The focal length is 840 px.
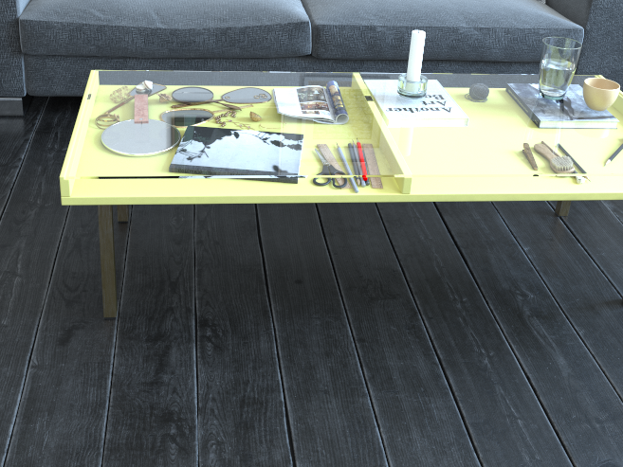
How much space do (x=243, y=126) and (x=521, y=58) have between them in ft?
29.5

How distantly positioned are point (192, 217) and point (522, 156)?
9.53 metres

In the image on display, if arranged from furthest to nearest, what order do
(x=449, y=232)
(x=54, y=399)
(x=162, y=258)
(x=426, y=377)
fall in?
(x=449, y=232)
(x=162, y=258)
(x=426, y=377)
(x=54, y=399)

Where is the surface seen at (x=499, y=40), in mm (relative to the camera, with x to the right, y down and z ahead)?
(645, -663, 2830)

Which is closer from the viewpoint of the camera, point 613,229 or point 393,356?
point 393,356

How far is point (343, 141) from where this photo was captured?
38.2 ft

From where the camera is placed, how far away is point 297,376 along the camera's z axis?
1.78 meters

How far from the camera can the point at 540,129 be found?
1136 centimetres

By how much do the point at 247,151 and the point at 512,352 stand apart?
32.1ft

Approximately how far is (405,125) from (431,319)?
9.91 meters

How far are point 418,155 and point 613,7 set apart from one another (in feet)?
28.3

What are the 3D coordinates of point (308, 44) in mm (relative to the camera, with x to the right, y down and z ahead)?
(-9, -636, 2758)

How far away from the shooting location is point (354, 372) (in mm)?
1799

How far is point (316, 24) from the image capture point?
2.74 meters

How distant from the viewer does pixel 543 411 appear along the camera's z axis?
5.72 feet

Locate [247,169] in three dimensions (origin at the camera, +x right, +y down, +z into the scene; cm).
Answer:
(-87, -88, 1138)

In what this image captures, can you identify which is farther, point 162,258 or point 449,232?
point 449,232

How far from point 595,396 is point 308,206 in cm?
95

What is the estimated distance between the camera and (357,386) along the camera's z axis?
5.78ft

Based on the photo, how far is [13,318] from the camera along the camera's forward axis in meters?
1.87

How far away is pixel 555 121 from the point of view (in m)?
11.3

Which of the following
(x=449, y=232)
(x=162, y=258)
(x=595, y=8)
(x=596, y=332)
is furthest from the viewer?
(x=595, y=8)

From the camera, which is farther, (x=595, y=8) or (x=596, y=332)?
(x=595, y=8)
